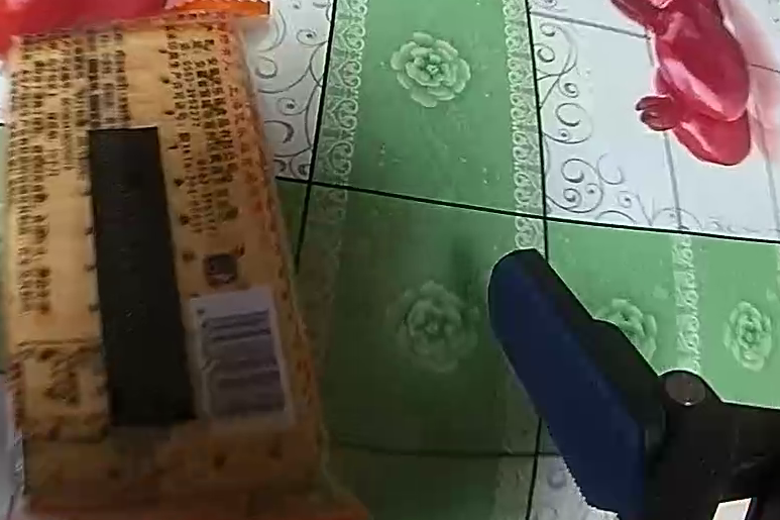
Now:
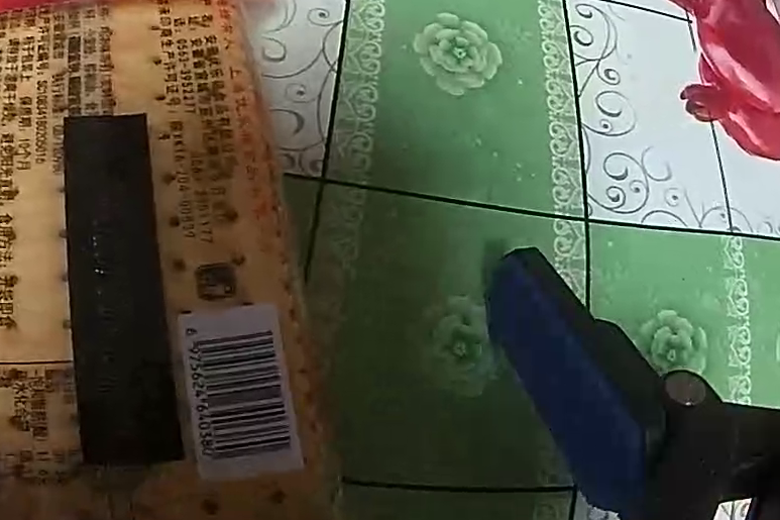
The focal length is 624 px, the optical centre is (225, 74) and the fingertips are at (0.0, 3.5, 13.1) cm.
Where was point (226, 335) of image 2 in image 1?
[230, 315]
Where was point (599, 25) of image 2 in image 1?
[561, 43]
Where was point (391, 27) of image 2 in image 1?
[370, 46]
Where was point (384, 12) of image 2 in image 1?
[365, 33]
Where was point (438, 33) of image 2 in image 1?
[413, 51]
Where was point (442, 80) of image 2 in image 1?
[416, 93]
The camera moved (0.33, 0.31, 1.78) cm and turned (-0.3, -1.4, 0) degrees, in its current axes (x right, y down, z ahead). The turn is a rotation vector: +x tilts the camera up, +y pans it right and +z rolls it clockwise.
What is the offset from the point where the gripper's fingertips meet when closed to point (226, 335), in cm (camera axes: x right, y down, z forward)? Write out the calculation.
In image 1: (230, 315)
Lens distortion: large, but it has little effect on this depth
Corrected for the turn = (230, 315) rotated by (0.3, 1.4, 0) degrees = (245, 311)
Parallax in y = 311 - 335 = -24 px
Pixels from centre = 311 - 74 = 237 px
Depth = (focal length × move down - pixels from centre × move ahead) / parallax = (624 × 0.31 - 237 × 1.78) / (-24) = (193.44 - 421.86) / (-24) = -228.42 / (-24) = 9.5 cm
Right of the camera ≈ 0.0 cm
Down from the camera ≈ 4.3 cm
Offset = (right, down, depth) - fingertips = (0.0, 4.3, 9.5) - (0.0, 3.5, 13.1) = (0.0, 0.8, -3.6) cm
Would the fingertips close on that exact spot? maybe
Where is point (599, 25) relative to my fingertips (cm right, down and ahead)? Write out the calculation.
In image 1: (561, 43)
Lens distortion: too large to triangulate
Depth ≈ 14.6 cm
Right of the camera ≈ 10.1 cm
Down from the camera ≈ -1.3 cm
Offset = (right, down, depth) - fingertips = (10.1, -1.3, 14.6) - (0.0, 3.5, 13.1) = (10.1, -4.8, 1.5) cm
Would the fingertips close on that exact spot? no
